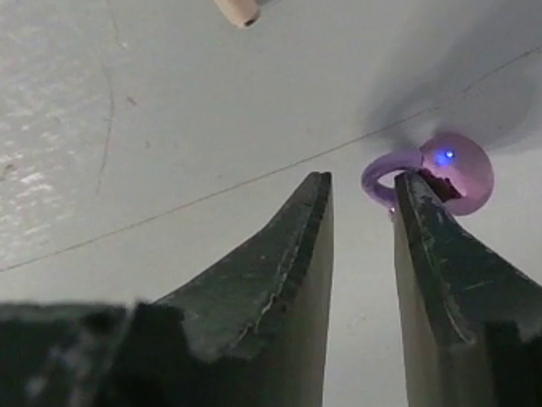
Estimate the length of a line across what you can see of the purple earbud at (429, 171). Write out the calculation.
Real span ≈ 2.9 cm
Endpoints: (368, 166), (493, 178)
Span in pixels = √((493 - 368)² + (178 - 166)²) = 126 px
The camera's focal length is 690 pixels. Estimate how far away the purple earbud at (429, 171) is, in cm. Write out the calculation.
Distance = focal length · real span / span in pixels = 690 · 2.9 / 126 = 15.9 cm
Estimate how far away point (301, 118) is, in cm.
15.2
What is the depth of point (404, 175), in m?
0.146
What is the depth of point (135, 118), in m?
0.152
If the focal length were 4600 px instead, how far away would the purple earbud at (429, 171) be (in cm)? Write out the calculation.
Distance = focal length · real span / span in pixels = 4600 · 2.9 / 126 = 105.9 cm
